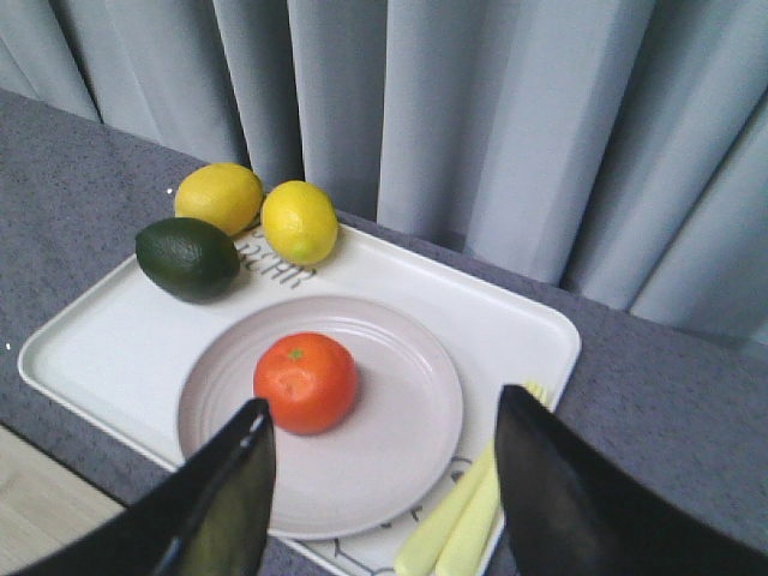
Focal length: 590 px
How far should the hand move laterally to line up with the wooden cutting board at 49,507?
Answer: left by 20.7 cm
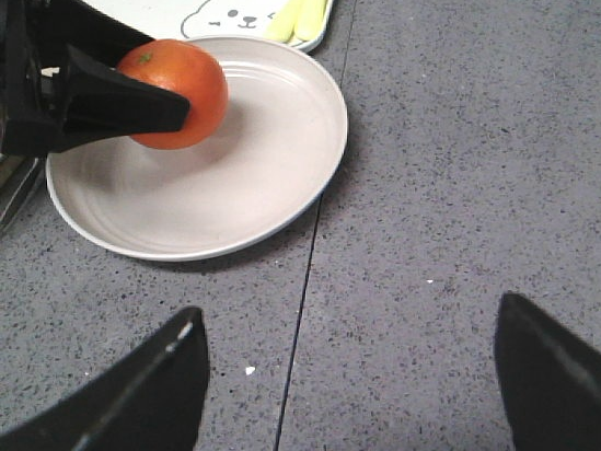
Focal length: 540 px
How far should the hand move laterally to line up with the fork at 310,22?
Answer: left by 3.6 cm
